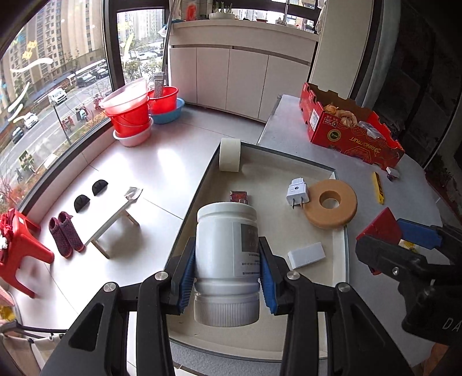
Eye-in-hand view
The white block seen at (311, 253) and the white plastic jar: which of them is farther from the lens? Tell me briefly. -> The white block is farther.
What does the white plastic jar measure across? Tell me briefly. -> 3.5 cm or so.
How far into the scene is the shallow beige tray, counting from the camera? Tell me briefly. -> The depth is 28.9 cm.
